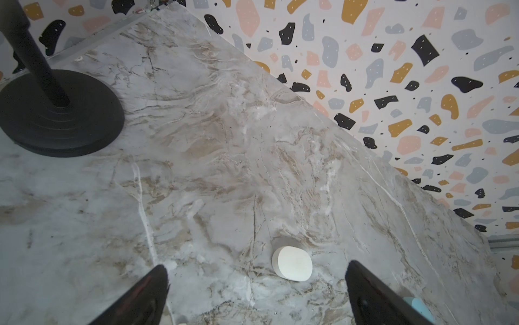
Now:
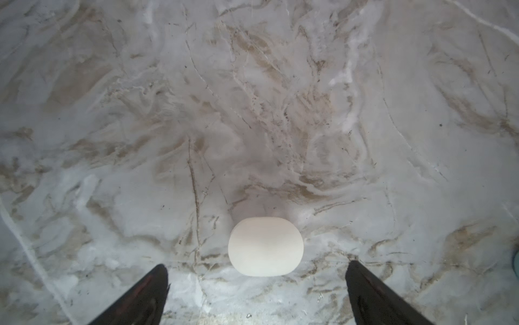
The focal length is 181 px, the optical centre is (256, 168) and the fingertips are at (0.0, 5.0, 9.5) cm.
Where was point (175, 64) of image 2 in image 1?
[253, 156]
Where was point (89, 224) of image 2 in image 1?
[192, 229]
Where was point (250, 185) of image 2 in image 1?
[282, 230]
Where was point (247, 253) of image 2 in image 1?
[288, 265]
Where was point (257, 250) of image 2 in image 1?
[291, 264]
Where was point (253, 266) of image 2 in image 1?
[291, 274]
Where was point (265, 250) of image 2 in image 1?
[296, 265]
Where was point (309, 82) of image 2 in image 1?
[312, 185]
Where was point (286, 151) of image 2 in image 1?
[300, 216]
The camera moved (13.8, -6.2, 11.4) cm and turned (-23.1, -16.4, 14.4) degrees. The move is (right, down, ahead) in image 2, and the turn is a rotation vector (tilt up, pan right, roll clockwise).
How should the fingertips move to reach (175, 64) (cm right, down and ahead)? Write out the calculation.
Match in image 1: (253, 156)
Lens distortion: small
Without the rotation = (253, 156) rotated by (23.1, 16.4, -14.4) degrees = (295, 69)
Parallax in x = 295 - 175 = 120 px
Pixels from centre = 295 - 256 = 39 px
Depth = (focal length * move right - pixels from centre * move ahead) / parallax = (181 * 13.8 - 39 * 11.4) / 120 = (2497.8 - 444.6) / 120 = 2053.2 / 120 = 17.1 cm
Right of the camera ≈ -7.7 cm
Down from the camera ≈ -9.1 cm
Offset = (right, down, depth) - fingertips = (-7.7, -9.1, 17.1) - (0.0, 5.0, 9.5) = (-7.7, -14.1, 7.6) cm
Between the fingers? no
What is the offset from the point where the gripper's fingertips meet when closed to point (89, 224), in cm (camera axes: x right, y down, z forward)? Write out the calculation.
Match in image 1: (192, 229)
Lens distortion: small
Without the rotation = (192, 229) rotated by (23.1, 16.4, -14.4) degrees = (255, 159)
Parallax in x = 255 - 89 = 166 px
Pixels from centre = 255 - 256 = -1 px
Depth = (focal length * move right - pixels from centre * move ahead) / parallax = (181 * 13.8 - (-1) * 11.4) / 166 = (2497.8 - (-11.4)) / 166 = 2509.2 / 166 = 15.1 cm
Right of the camera ≈ -14.0 cm
Down from the camera ≈ 4.4 cm
Offset = (right, down, depth) - fingertips = (-14.0, 4.4, 15.1) - (0.0, 5.0, 9.5) = (-14.0, -0.6, 5.6) cm
Between the fingers? no
